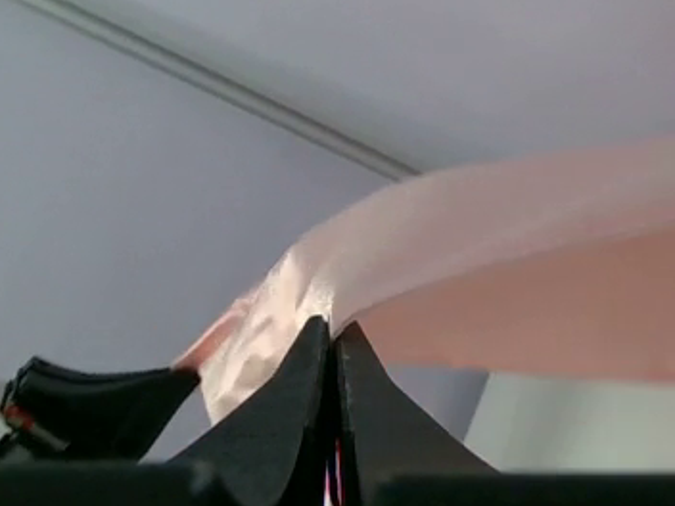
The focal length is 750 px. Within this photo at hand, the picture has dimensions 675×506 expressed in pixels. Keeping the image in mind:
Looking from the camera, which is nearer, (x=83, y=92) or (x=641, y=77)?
(x=641, y=77)

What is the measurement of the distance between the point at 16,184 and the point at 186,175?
180 millimetres

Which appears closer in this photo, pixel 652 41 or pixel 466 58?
pixel 652 41

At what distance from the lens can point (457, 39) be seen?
532 mm

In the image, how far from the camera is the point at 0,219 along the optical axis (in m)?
0.80

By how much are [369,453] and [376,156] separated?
2.722 ft

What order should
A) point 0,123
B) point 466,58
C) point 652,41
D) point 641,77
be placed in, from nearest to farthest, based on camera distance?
point 652,41 → point 641,77 → point 466,58 → point 0,123

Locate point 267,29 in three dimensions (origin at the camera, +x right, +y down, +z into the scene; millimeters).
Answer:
(-62, -199, 665)

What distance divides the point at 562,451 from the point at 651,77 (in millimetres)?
410

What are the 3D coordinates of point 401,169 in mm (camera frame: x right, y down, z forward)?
(77, -101, 904)

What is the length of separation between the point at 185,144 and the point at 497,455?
0.49 m

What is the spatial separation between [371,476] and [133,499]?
0.04 m

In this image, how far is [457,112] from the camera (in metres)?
0.68

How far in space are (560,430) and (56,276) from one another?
55.4 cm

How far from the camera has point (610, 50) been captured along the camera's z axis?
453mm

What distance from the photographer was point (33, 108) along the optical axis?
0.80 metres

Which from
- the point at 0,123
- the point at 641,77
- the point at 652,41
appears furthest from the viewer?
the point at 0,123

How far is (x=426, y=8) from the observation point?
1.641ft

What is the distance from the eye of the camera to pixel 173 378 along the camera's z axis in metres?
0.55

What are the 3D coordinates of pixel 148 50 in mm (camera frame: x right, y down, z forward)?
(-205, -220, 812)

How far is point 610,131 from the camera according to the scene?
58.4cm

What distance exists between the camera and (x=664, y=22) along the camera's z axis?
398mm

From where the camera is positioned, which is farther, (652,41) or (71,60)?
(71,60)
